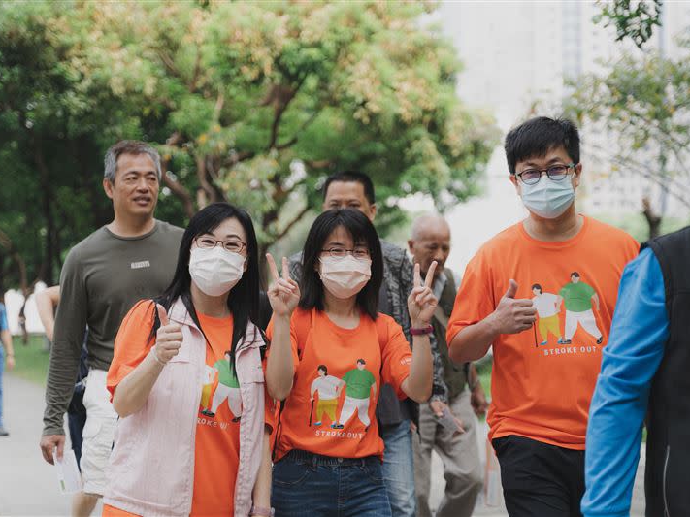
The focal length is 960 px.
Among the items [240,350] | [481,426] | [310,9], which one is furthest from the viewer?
[310,9]

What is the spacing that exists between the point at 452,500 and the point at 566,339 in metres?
2.77

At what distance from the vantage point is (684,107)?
1271 cm

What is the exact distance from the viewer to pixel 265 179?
1893 cm

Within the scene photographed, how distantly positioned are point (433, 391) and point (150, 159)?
1.96 m

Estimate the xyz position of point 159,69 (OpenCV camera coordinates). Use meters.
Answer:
(-3.61, -3.69, 18.60)

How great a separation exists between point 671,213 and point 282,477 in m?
44.8

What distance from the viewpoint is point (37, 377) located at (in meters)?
22.6

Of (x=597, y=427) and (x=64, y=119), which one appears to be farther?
(x=64, y=119)

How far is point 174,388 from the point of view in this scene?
10.9ft

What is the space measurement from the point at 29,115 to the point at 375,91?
6.68 m

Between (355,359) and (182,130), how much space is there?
15668 millimetres

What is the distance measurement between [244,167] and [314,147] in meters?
3.67

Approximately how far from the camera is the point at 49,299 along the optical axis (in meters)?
5.75

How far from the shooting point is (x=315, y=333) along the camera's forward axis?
391cm

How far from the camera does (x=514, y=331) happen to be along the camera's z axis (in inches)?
135

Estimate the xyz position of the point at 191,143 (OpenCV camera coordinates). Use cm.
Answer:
(-314, -237, 1958)

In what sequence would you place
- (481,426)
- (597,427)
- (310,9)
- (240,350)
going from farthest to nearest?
(310,9), (481,426), (240,350), (597,427)

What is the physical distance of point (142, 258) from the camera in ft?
16.1

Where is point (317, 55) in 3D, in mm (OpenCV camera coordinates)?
(-511, -3812, 17978)

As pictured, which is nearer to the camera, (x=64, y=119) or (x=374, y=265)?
(x=374, y=265)

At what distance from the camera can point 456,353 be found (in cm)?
380

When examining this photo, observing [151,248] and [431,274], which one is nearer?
[431,274]
